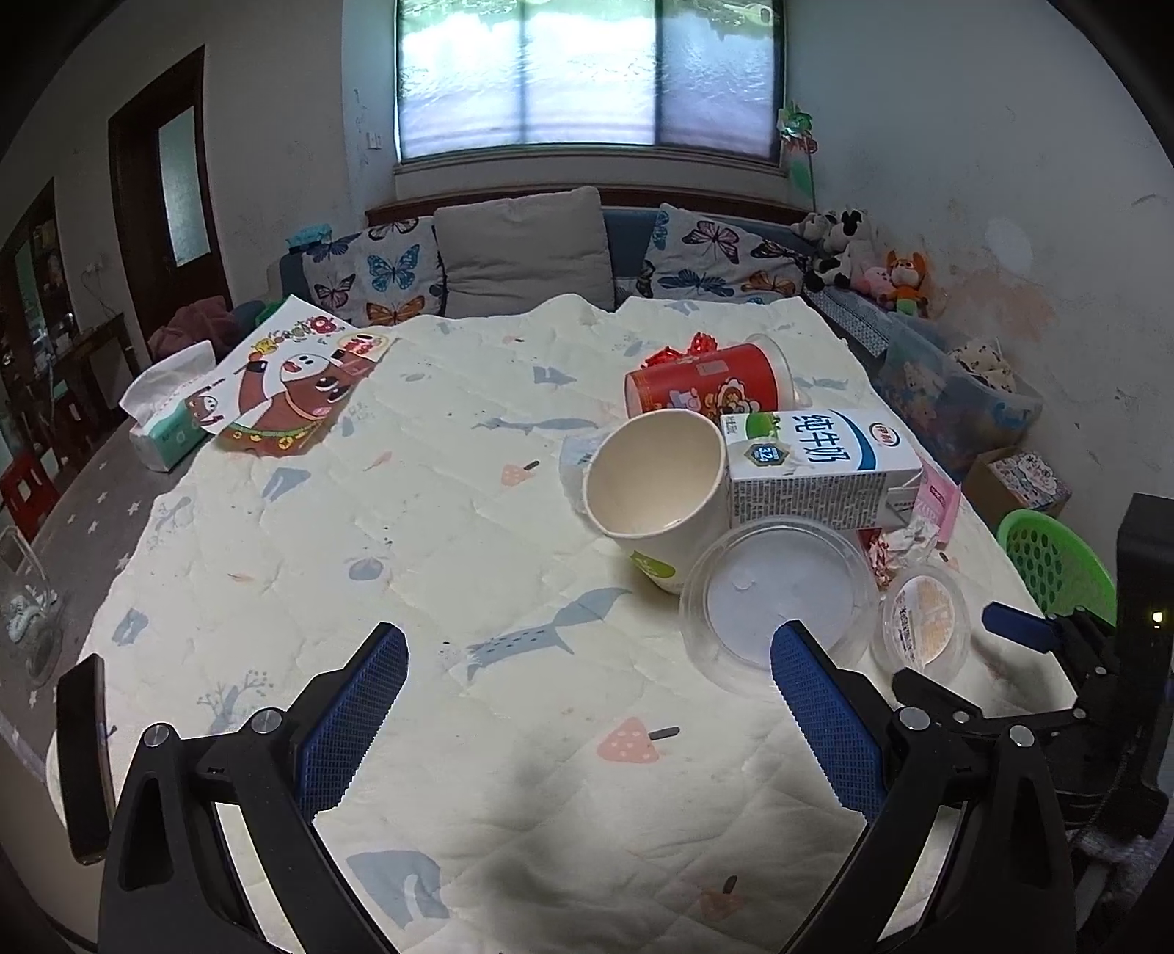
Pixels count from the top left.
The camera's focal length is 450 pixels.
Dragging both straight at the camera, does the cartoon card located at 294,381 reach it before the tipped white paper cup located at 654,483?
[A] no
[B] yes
[A]
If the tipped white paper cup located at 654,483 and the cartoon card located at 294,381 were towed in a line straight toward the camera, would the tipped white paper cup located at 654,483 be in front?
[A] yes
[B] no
[A]
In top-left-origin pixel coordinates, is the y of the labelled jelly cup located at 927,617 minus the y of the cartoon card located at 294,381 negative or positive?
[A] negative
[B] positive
[B]
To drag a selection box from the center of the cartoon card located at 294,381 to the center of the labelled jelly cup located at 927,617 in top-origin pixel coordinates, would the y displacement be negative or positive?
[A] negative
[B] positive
[B]
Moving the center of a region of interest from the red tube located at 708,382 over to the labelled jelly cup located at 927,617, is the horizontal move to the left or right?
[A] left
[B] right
[B]
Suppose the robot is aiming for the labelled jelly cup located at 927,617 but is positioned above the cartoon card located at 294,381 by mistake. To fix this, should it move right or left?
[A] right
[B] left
[A]
